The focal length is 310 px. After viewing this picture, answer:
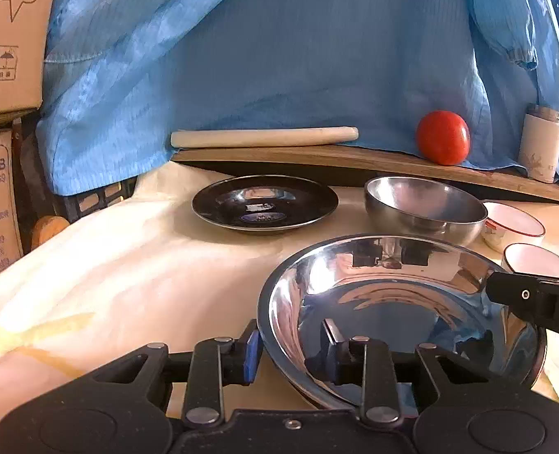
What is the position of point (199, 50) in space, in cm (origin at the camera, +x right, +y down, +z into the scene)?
(-10.2, -22.5, 33.4)

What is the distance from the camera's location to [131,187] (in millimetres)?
377

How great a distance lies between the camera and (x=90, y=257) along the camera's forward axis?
0.231 meters

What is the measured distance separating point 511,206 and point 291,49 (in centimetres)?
34.7

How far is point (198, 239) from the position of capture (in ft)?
0.947

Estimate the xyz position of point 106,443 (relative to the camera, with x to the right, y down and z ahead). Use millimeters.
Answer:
(-35, 42, 42)

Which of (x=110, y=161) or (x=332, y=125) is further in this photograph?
(x=332, y=125)

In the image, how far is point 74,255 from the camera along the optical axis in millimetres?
220

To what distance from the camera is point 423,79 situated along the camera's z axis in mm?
337

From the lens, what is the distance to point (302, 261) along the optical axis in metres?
0.194

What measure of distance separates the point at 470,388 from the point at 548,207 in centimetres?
42.1

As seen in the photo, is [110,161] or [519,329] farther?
[110,161]

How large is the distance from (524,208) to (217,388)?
0.447 m

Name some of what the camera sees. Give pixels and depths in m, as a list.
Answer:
- steel bowl [425, 208]: 0.307 m
- shiny plate [392, 310]: 0.189 m
- worktop [125, 265]: 0.235 m

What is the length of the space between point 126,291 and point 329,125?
327mm

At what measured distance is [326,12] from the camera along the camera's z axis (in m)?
0.333

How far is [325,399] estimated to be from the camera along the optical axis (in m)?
0.094
